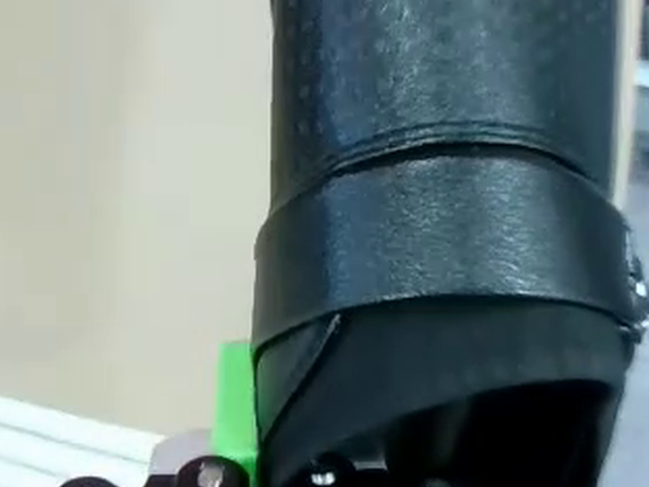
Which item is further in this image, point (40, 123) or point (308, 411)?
point (40, 123)

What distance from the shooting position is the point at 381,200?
106 millimetres

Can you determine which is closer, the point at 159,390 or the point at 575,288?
the point at 575,288

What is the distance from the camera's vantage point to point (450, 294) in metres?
0.099

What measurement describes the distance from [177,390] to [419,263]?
0.346 m

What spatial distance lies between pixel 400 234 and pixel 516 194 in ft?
0.057

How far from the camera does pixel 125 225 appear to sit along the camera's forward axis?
1.377 feet

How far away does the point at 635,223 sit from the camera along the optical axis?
1276 mm

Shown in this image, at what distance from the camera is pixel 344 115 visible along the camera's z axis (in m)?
0.113

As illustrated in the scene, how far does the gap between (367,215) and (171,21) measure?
0.338 m

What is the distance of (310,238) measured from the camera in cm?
11.1

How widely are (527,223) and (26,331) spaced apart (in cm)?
39.4

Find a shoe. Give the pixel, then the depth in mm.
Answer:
(454,80), 108 mm

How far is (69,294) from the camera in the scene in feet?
1.399

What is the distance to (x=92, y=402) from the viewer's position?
430 mm

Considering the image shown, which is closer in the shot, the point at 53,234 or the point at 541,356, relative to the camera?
the point at 541,356

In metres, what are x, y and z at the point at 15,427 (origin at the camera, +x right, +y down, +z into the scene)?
(-0.254, 0.159, 0.584)

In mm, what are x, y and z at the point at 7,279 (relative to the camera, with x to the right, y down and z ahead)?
(-191, 25, 431)
